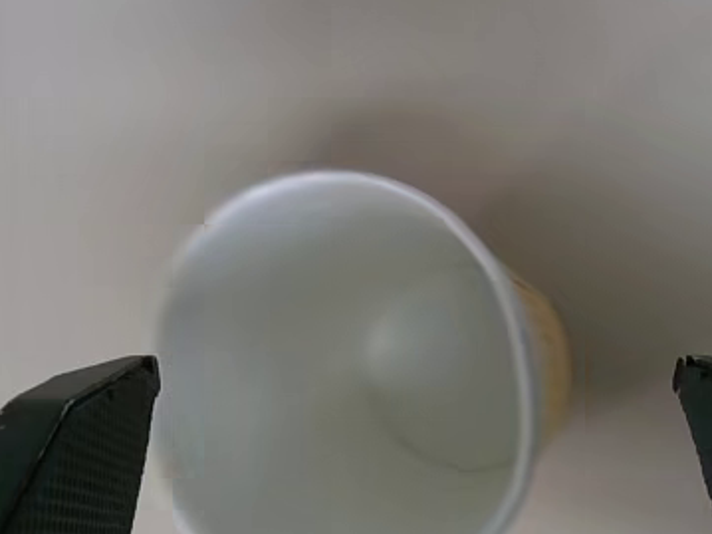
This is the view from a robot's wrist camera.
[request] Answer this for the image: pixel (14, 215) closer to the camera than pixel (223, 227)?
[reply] no
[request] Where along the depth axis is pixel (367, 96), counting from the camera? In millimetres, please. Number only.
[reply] 219
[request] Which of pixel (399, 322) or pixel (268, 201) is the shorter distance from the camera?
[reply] pixel (268, 201)
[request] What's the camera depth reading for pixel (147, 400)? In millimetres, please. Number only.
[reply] 98
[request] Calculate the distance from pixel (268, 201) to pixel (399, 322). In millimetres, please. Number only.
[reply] 78
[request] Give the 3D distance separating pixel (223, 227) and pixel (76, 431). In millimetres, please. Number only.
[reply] 64
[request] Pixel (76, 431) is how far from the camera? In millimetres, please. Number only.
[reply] 74
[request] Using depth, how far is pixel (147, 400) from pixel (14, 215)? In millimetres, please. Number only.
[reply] 213
